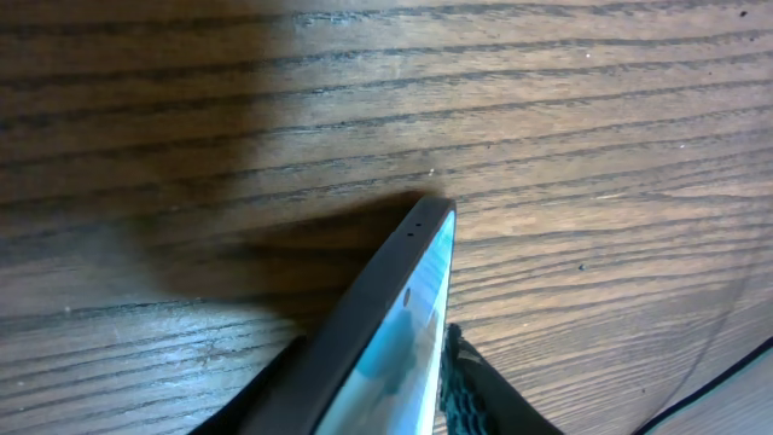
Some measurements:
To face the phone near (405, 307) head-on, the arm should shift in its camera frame up.
